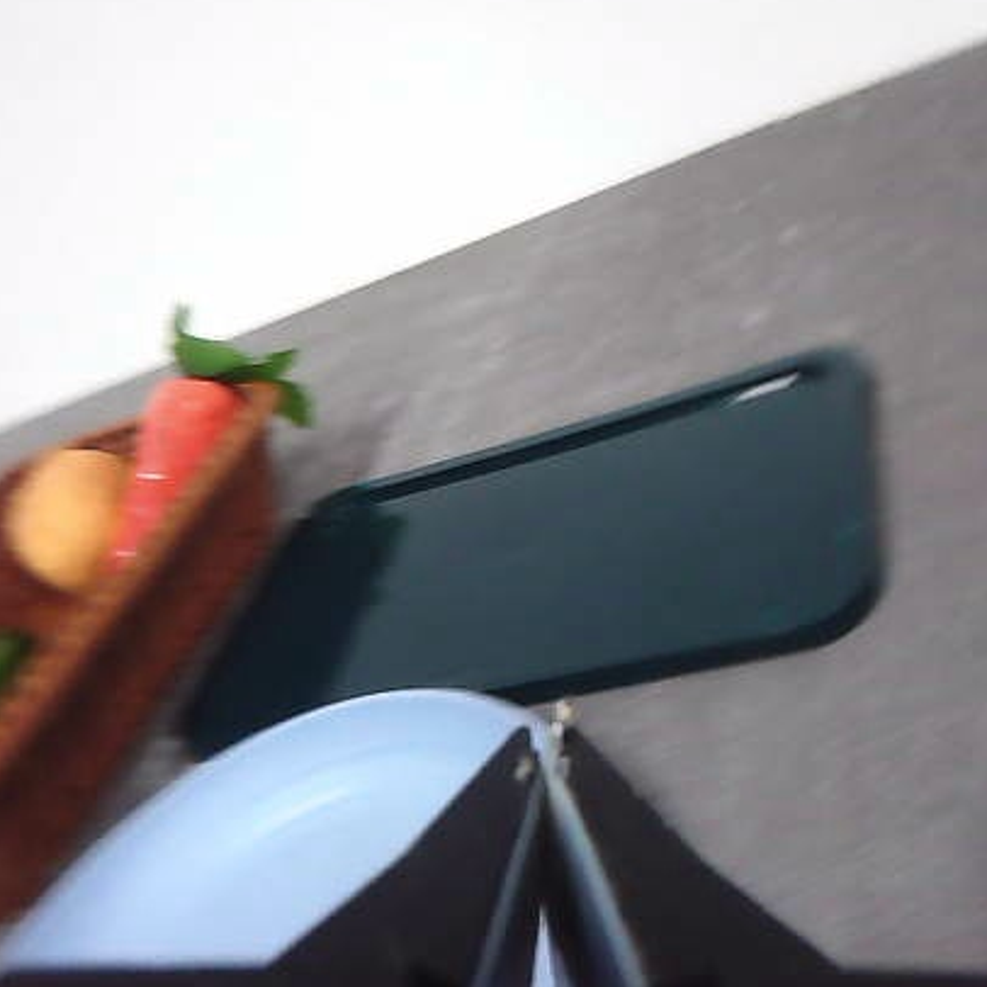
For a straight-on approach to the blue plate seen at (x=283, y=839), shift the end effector 83mm left and 140mm down.
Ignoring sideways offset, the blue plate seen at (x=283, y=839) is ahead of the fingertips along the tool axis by 184mm.
